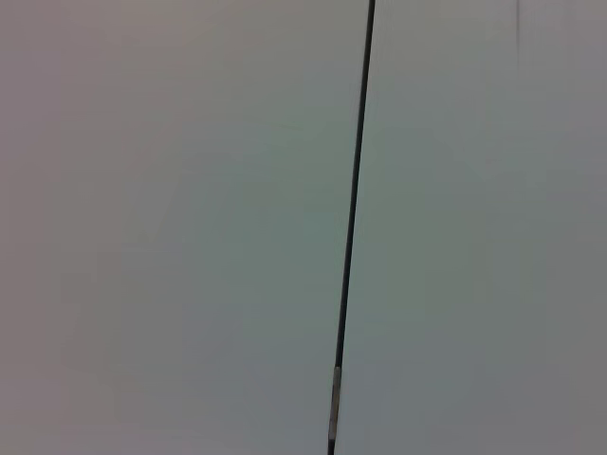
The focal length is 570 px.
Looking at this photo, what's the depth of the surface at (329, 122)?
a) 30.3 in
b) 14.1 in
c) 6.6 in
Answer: b
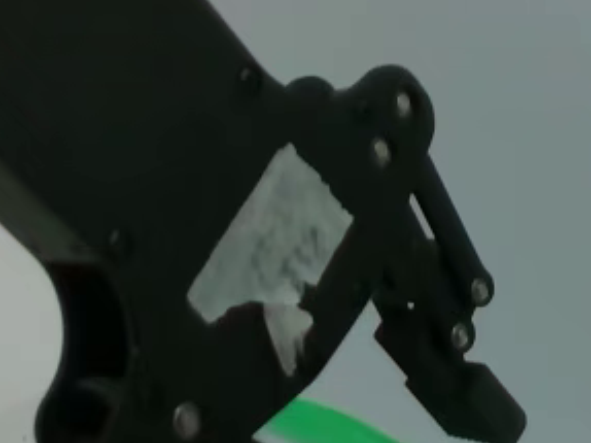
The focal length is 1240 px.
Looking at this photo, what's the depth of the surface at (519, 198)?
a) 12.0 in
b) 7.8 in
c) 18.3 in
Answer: c
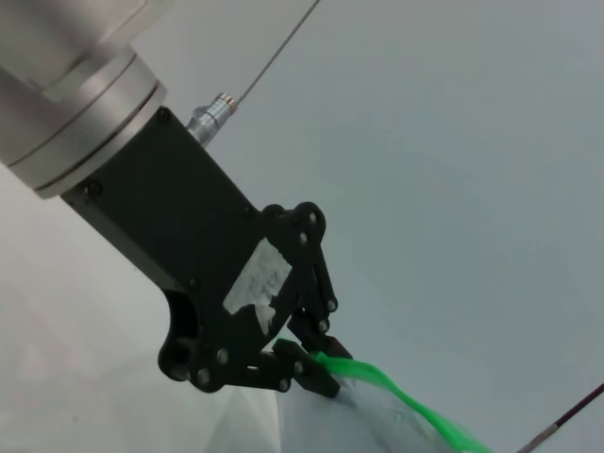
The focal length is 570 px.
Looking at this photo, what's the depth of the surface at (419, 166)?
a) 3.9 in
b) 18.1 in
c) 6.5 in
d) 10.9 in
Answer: b
